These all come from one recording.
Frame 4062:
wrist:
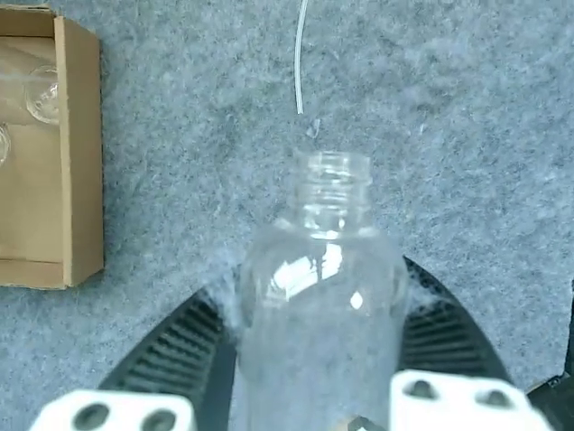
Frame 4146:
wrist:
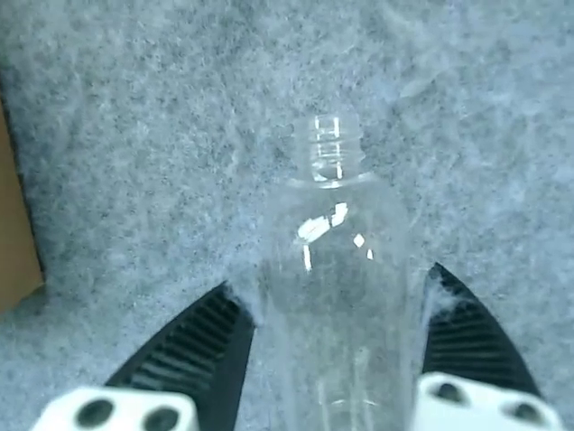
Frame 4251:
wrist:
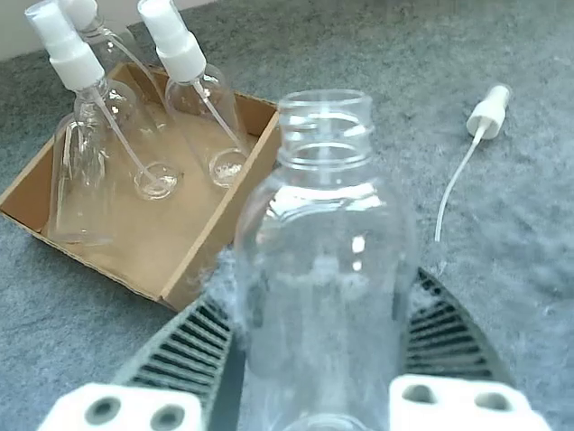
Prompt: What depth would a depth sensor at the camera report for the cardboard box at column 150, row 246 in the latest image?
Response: The range from the camera to the cardboard box at column 150, row 246 in the latest image is 29.6 cm.

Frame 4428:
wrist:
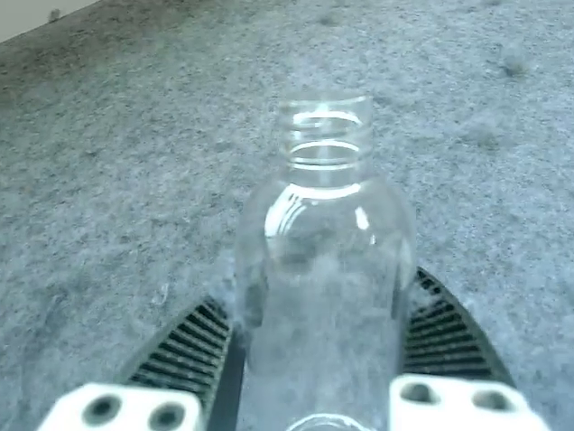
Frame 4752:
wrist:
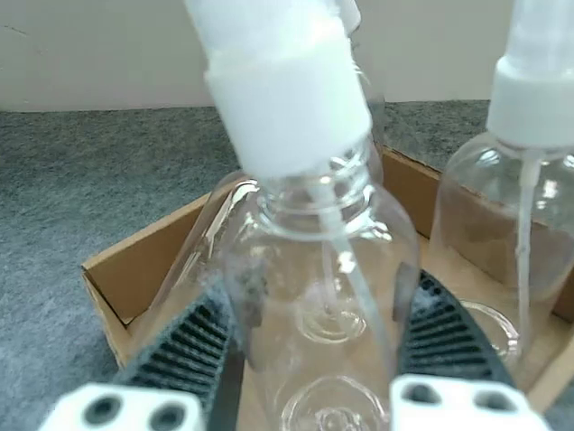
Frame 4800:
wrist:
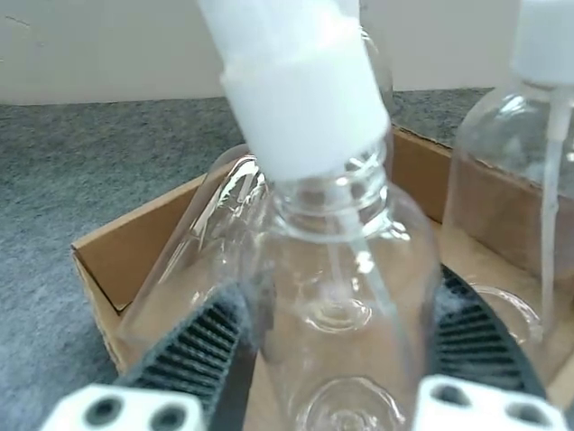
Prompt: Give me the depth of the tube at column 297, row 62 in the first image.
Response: The depth of the tube at column 297, row 62 in the first image is 24.8 cm.

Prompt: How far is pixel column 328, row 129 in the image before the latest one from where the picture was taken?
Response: The distance between the lens and pixel column 328, row 129 in the image before the latest one is 6.4 cm.

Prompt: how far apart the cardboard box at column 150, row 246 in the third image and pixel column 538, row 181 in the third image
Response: The distance separating the cardboard box at column 150, row 246 in the third image and pixel column 538, row 181 in the third image is roughly 27.9 cm.

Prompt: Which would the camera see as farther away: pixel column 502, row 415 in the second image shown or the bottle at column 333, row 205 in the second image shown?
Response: Between the bottle at column 333, row 205 in the second image shown and pixel column 502, row 415 in the second image shown, the one that lies farther from the camera is the bottle at column 333, row 205 in the second image shown.

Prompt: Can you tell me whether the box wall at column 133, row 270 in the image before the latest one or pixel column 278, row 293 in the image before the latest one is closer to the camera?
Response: Between the box wall at column 133, row 270 in the image before the latest one and pixel column 278, row 293 in the image before the latest one, the one closer to the camera is pixel column 278, row 293 in the image before the latest one.

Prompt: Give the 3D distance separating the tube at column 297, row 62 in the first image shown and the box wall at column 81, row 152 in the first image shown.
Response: As the crow flies, the tube at column 297, row 62 in the first image shown to the box wall at column 81, row 152 in the first image shown is 14.4 cm.

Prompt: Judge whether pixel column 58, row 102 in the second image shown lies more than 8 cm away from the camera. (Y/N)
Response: Y

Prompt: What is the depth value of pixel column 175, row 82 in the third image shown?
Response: Along the camera's viewing axis, pixel column 175, row 82 in the third image shown is 23.2 cm out.

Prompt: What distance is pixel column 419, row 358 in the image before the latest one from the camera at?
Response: The distance between the lens and pixel column 419, row 358 in the image before the latest one is 8.2 cm.

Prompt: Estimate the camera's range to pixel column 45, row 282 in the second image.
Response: The distance between the lens and pixel column 45, row 282 in the second image is 15.7 cm.

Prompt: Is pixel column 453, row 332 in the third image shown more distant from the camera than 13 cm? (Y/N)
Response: N

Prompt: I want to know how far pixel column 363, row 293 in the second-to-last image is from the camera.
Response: Pixel column 363, row 293 in the second-to-last image lies at roughly 8.5 cm from the camera.

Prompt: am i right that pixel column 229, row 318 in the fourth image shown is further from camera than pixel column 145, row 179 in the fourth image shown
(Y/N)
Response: N

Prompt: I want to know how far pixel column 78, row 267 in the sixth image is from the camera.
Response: From the lens, pixel column 78, row 267 in the sixth image is about 16.2 cm away.

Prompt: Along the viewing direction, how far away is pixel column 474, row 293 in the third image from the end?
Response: Looking through the camera, pixel column 474, row 293 in the third image from the end is about 19.5 cm away.

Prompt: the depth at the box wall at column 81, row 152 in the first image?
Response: The camera sees the box wall at column 81, row 152 in the first image at a depth of 25.2 cm.

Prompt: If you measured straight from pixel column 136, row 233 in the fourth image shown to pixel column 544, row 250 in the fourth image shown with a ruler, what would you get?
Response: The distance of pixel column 136, row 233 in the fourth image shown from pixel column 544, row 250 in the fourth image shown is about 21.6 cm.

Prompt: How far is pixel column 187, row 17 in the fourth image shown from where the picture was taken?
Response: The z-distance from the camera to pixel column 187, row 17 in the fourth image shown is 38.2 cm.

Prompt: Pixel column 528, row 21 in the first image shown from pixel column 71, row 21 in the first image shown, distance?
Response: In the real scene, pixel column 528, row 21 in the first image shown and pixel column 71, row 21 in the first image shown are separated by 25.9 cm, point to point.

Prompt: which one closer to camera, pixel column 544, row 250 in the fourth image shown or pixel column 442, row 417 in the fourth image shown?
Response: Of pixel column 442, row 417 in the fourth image shown and pixel column 544, row 250 in the fourth image shown, the one nearer the lens is pixel column 442, row 417 in the fourth image shown.

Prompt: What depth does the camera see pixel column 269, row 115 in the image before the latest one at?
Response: From the lens, pixel column 269, row 115 in the image before the latest one is about 6.2 cm away.

